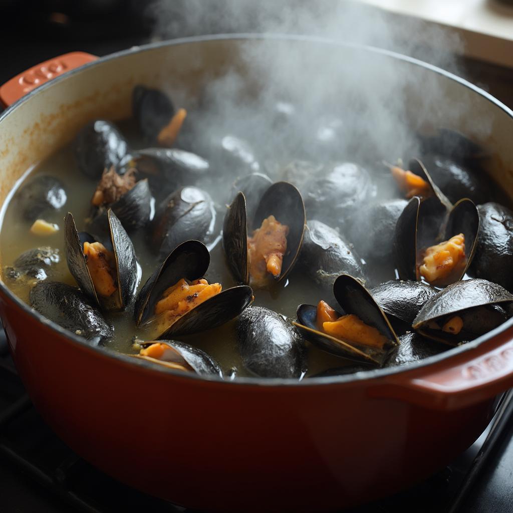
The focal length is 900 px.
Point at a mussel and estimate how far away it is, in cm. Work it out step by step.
Location: (186, 296)
Edge pixels: (134, 308), (250, 287)
Apparent size = √((250 − 134)² + (308 − 287)²) = 118 px
True size ≈ 7.0 cm
Depth = focal length × true size / apparent size = 900 × 7.0 / 118 = 53.4 cm
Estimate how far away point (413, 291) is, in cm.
53.4
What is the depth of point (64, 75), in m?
0.655
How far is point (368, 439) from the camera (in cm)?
44.3
